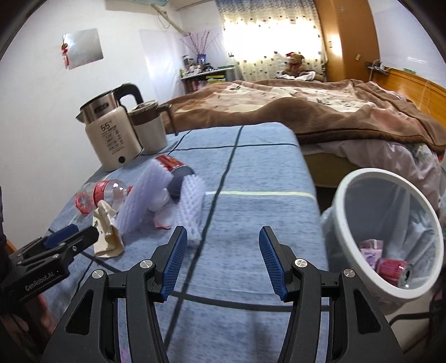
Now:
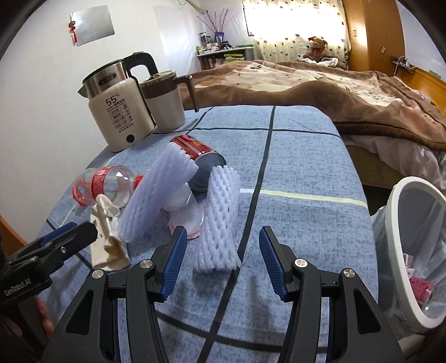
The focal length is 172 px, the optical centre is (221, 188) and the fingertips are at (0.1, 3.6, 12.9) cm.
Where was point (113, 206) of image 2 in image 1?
[111, 210]
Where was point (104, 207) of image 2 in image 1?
[105, 208]
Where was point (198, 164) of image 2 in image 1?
[173, 174]
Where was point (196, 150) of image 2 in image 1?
[173, 165]
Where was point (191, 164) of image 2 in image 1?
[168, 174]
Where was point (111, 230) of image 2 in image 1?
[110, 222]
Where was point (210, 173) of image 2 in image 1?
[182, 181]
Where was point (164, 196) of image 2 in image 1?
[149, 198]
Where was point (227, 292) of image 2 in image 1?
[193, 262]
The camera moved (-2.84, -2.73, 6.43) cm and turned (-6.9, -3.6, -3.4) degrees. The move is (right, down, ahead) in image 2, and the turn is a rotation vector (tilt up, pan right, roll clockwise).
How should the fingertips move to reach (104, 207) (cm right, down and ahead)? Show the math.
In image 1: (105, 208)
Lens distortion: noticeable, but triangulation still works here
Corrected for the turn = (105, 208) rotated by (6.9, 3.6, 3.4) degrees = (120, 181)
Disparity in y = 181 − 207 = -26 px
Pixels from centre = 181 − 188 = -7 px
Depth = (focal length × move down − pixels from centre × move ahead) / disparity = (172 × (-2.73) − (-7) × 6.43) / (-26) = (-469.56 − (-45.01)) / (-26) = -424.55 / (-26) = 16.3 cm
Right of the camera ≈ -13.5 cm
Down from the camera ≈ 2.2 cm
From the fingertips = (right, down, depth) − fingertips = (-13.5, 2.2, 16.3) − (0.1, 3.6, 12.9) = (-13.6, -1.4, 3.4) cm
Would the fingertips close on that exact spot? no
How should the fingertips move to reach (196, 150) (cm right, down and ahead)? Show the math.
In image 1: (173, 165)
Lens distortion: too large to triangulate
Depth by eye ≈ 18.9 cm
Right of the camera = (x − centre x) × depth / focal length = (196 − 221) × 18.9 / 172 = -2.7 cm
Down from the camera = (y − centre y) × depth / focal length = (150 − 188) × 18.9 / 172 = -4.2 cm
From the fingertips = (right, down, depth) − fingertips = (-2.7, -4.2, 18.9) − (0.1, 3.6, 12.9) = (-2.8, -7.8, 6.0) cm
Would the fingertips close on that exact spot? no
